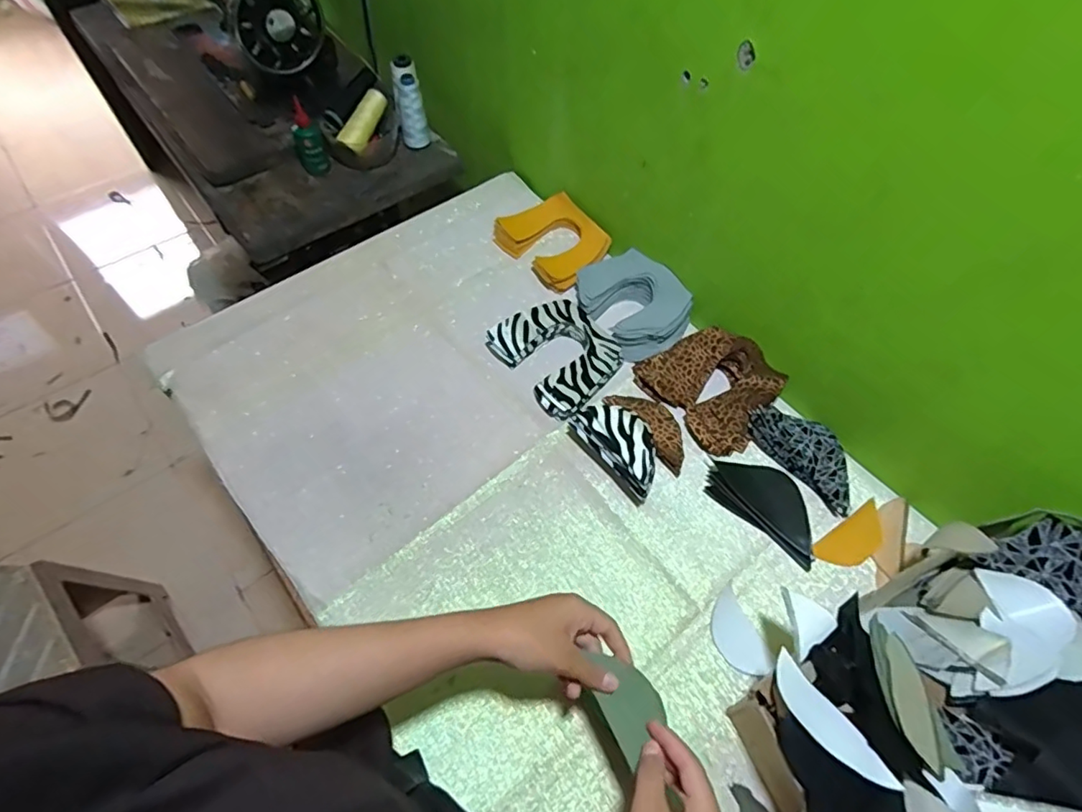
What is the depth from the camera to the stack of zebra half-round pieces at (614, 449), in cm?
66.1
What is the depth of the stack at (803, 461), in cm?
68.1
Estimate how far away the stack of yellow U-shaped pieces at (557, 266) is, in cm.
85.5
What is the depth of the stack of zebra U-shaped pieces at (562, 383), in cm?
74.9
